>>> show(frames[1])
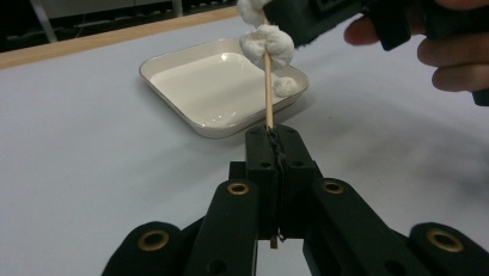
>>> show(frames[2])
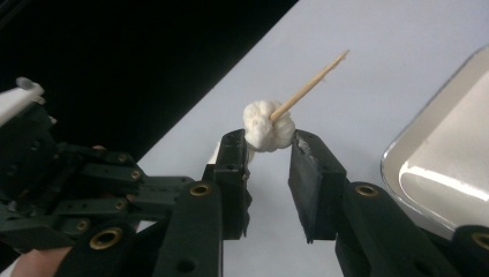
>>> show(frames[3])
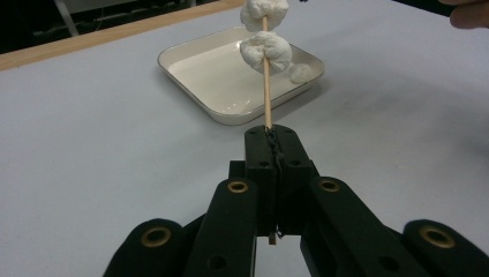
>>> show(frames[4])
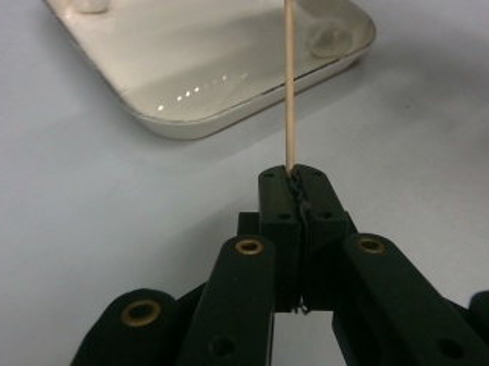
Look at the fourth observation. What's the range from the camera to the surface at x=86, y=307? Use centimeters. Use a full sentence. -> The distance between the lens and the surface at x=86, y=307 is 11.4 centimetres.
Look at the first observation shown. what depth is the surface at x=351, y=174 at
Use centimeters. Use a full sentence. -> The camera sees the surface at x=351, y=174 at a depth of 22.1 centimetres.
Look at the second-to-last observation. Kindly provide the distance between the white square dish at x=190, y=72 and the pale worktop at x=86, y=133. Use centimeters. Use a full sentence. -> The estimated distance from the pale worktop at x=86, y=133 to the white square dish at x=190, y=72 is 12.9 centimetres.
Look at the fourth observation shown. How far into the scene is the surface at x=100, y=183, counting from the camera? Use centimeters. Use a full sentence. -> The depth of the surface at x=100, y=183 is 14.1 centimetres.
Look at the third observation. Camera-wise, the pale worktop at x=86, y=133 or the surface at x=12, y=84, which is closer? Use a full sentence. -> In the depth comparison of the pale worktop at x=86, y=133 and the surface at x=12, y=84, the closer one is the pale worktop at x=86, y=133.
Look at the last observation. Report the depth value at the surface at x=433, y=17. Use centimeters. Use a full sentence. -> The camera depth at the surface at x=433, y=17 is 23.0 centimetres.
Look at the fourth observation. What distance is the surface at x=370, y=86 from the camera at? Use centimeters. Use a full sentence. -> Along the camera's viewing axis, the surface at x=370, y=86 is 18.6 centimetres out.
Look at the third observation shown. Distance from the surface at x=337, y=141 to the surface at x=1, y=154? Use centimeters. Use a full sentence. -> The direct distance between the surface at x=1, y=154 and the surface at x=337, y=141 works out to 29.3 centimetres.
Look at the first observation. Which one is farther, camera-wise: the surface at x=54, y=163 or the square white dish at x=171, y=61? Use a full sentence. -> Checking the surface at x=54, y=163 against the square white dish at x=171, y=61, the farther from the camera turns out to be the square white dish at x=171, y=61.
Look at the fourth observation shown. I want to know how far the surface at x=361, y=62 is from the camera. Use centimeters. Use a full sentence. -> The photo places the surface at x=361, y=62 at a depth of 19.6 centimetres.
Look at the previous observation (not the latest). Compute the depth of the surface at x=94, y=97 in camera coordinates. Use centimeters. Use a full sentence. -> From the look of it, the surface at x=94, y=97 is 26.7 centimetres from the camera.
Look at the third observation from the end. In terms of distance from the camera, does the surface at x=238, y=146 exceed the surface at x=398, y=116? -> No.
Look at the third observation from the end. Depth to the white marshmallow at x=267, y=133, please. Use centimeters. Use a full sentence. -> Along the camera's viewing axis, the white marshmallow at x=267, y=133 is 9.5 centimetres out.
